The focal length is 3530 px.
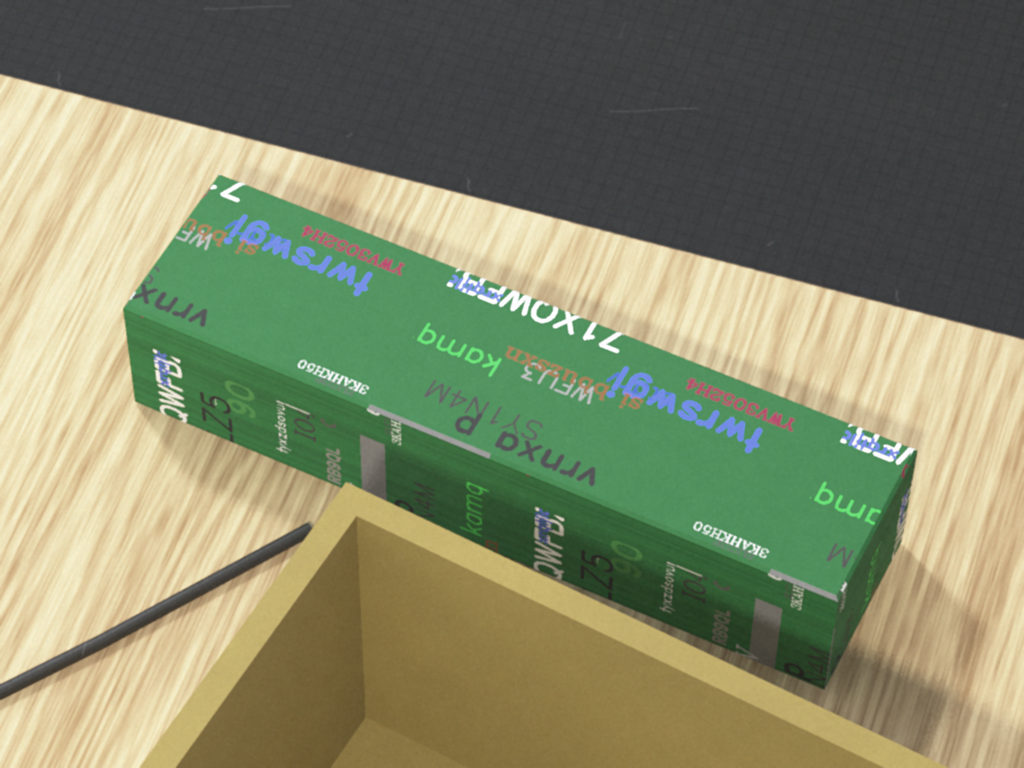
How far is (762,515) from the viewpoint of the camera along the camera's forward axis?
776 millimetres

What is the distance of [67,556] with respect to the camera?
0.813 metres

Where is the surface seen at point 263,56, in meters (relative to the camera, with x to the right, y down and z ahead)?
(-0.138, -0.182, 1.964)

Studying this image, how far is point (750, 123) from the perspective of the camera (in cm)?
193.8

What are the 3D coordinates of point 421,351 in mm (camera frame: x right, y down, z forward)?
(-21, -7, 802)

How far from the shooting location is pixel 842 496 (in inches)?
30.66

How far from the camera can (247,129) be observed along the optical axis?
1932 millimetres

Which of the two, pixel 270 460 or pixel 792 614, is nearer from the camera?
pixel 792 614

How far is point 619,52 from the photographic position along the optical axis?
1.968m

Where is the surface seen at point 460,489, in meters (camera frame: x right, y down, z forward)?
(-0.012, 0.024, 0.800)

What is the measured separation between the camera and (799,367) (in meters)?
0.847

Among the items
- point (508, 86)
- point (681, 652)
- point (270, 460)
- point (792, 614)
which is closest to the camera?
point (681, 652)

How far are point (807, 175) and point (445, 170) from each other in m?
0.197

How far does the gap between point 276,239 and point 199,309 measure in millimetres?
27

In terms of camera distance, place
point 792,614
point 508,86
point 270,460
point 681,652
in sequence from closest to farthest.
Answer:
point 681,652 → point 792,614 → point 270,460 → point 508,86

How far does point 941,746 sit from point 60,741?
196 mm

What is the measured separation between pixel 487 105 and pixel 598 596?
115.4cm

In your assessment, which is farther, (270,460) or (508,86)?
(508,86)

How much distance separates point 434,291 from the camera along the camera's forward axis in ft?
2.664

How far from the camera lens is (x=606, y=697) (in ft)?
2.371

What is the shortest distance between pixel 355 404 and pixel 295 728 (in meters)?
0.086

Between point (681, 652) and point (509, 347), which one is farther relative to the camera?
point (509, 347)

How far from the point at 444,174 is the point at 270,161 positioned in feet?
3.384
